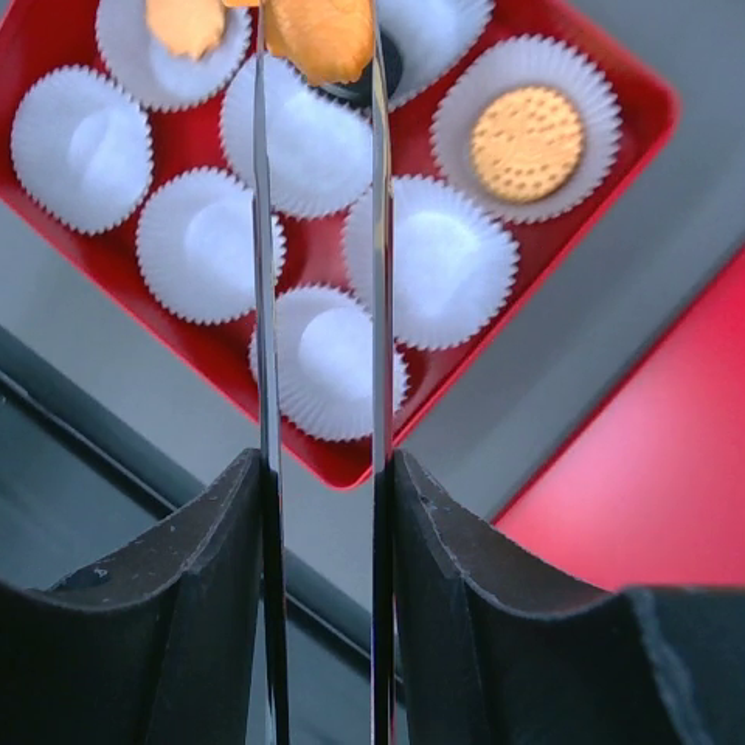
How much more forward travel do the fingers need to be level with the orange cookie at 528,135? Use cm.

about 17.0 centimetres

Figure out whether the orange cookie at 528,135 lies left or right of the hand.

right

